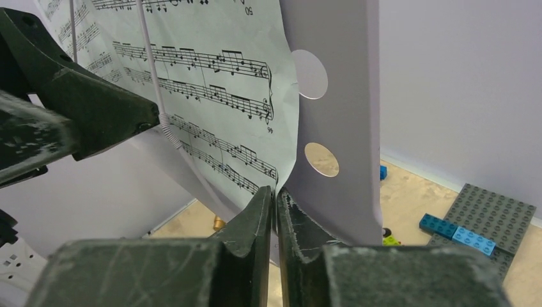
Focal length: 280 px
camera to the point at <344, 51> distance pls 9 cm
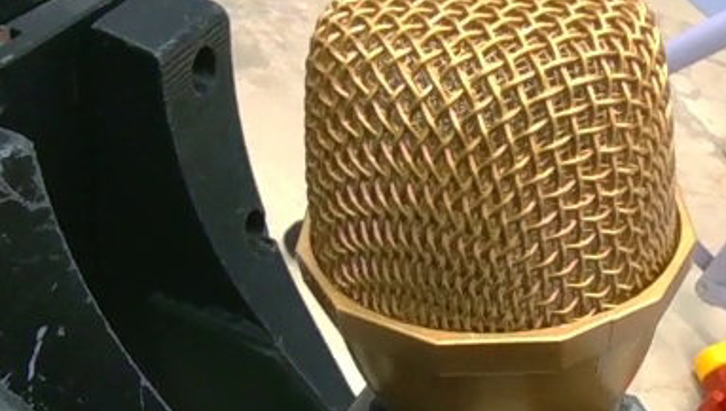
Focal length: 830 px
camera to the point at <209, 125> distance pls 14 cm
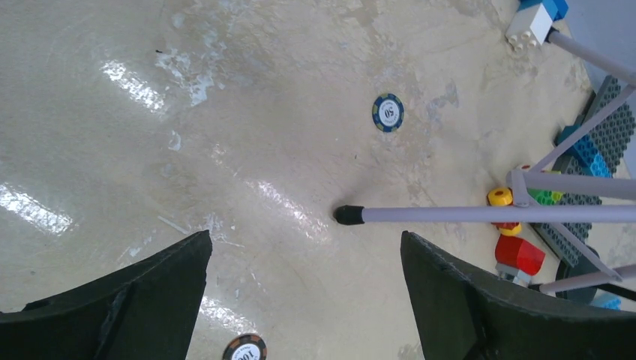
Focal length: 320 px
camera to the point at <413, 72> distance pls 35 cm
